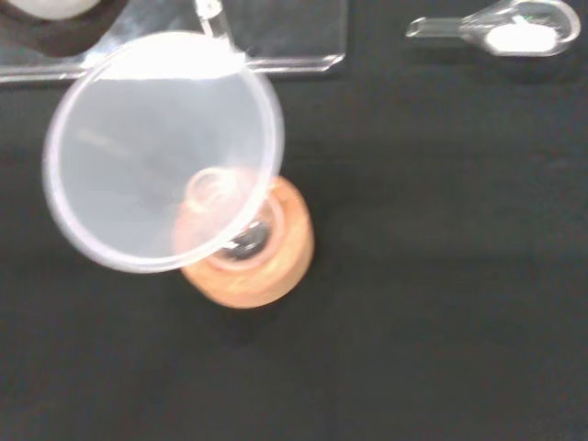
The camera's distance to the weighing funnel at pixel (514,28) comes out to 0.369 m.
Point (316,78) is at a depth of 0.393 m.
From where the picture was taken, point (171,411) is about 0.322 m away.
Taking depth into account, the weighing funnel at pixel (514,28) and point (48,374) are 0.364 m apart.
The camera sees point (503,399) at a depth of 0.303 m.
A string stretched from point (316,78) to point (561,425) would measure 0.261 m.
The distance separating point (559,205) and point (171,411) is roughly 0.258 m.
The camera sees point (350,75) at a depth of 0.391 m.
